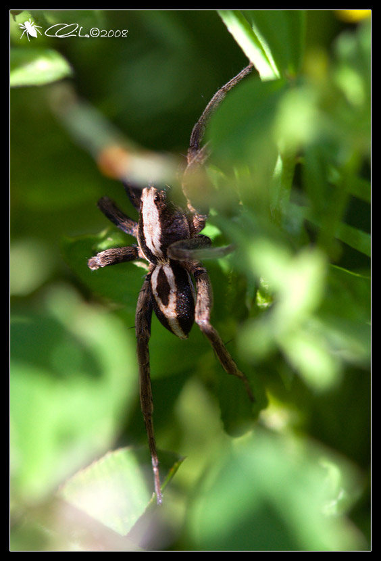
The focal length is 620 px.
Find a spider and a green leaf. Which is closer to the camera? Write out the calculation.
Spider: at (169, 266), depth ≈ 6.3 cm
Green leaf: at (275, 499), depth ≈ 4.2 cm
Compare the depths: 4.2 < 6.3
Closer: green leaf
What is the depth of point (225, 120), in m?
0.043
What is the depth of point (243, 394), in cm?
5.9
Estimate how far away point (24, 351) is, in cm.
5.3
